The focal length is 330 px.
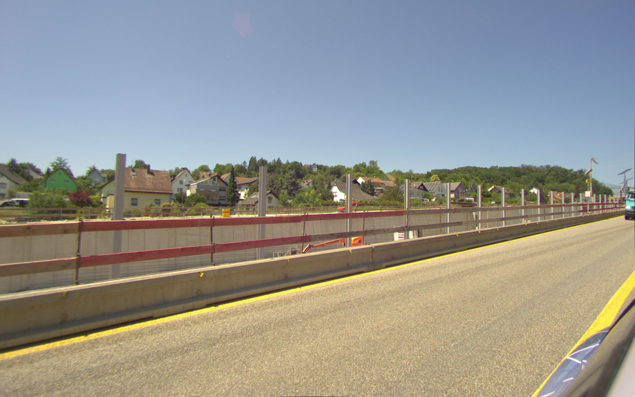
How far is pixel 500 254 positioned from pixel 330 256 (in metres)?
31.4

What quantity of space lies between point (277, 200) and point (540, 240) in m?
65.2

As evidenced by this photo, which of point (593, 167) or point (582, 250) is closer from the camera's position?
point (582, 250)

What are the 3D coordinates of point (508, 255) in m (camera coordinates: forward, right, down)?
(8.53, 5.07, 1.51)

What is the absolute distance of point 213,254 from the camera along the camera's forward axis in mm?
33245

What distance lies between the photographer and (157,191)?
61.2 meters

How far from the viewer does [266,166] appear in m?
13.1

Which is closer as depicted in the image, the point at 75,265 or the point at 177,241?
the point at 75,265

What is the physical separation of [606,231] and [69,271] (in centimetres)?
3430

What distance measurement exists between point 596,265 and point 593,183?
2315 centimetres

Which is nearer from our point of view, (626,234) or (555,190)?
(626,234)

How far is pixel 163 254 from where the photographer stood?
30.3 meters

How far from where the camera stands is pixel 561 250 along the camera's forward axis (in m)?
9.24

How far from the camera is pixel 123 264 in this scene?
92.2 ft

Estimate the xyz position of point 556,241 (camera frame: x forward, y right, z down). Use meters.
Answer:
(11.42, 8.44, 1.55)

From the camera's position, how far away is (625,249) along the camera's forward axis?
31.1 feet

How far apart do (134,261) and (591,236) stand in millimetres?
31110

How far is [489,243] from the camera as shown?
10720 mm

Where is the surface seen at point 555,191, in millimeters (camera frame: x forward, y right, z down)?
(38834, 28674, -343)

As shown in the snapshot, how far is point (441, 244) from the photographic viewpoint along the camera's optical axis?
883 centimetres

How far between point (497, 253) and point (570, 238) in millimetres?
5571

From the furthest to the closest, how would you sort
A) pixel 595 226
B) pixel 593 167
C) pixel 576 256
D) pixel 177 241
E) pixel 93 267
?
pixel 177 241 > pixel 93 267 > pixel 593 167 > pixel 595 226 > pixel 576 256

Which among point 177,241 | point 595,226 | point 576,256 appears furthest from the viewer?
point 177,241
